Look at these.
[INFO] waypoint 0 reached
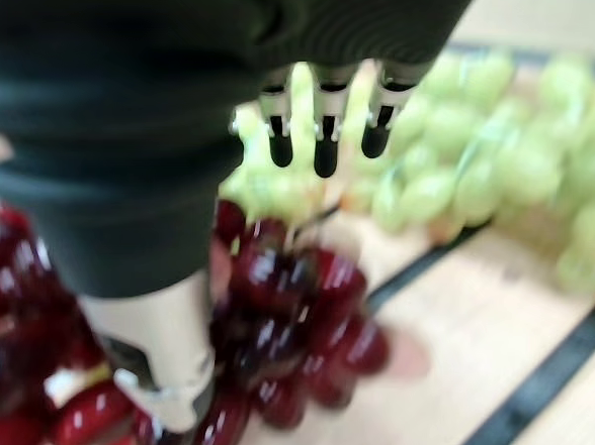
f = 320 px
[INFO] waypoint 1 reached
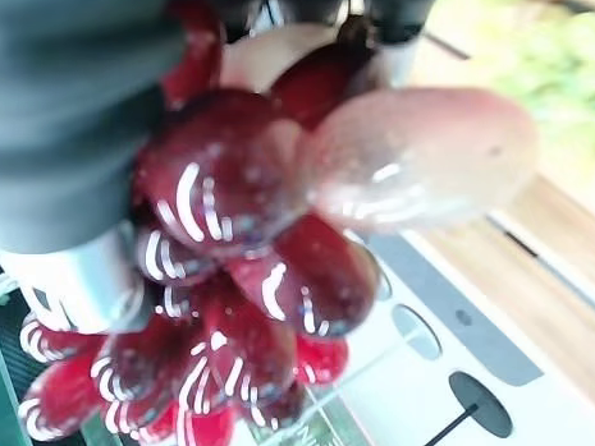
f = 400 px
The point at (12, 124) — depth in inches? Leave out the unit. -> 1.8
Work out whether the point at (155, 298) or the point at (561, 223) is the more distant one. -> point at (561, 223)
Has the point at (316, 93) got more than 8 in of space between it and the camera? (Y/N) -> N
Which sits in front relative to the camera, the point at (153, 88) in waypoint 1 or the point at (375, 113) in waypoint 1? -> point at (153, 88) in waypoint 1
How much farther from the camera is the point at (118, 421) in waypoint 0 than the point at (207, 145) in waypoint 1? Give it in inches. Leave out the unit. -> 1.4
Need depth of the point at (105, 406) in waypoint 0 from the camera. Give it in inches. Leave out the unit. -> 3.9
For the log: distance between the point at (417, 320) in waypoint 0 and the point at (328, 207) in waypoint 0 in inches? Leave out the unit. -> 4.1
